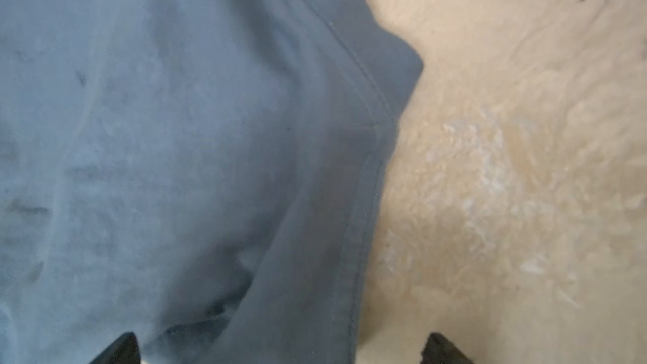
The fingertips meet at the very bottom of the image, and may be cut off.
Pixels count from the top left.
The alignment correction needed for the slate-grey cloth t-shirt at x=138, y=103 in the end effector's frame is 5.9 centimeters to the left and 5.9 centimeters up.
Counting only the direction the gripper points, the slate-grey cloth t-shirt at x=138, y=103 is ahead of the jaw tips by 6.8 centimeters.
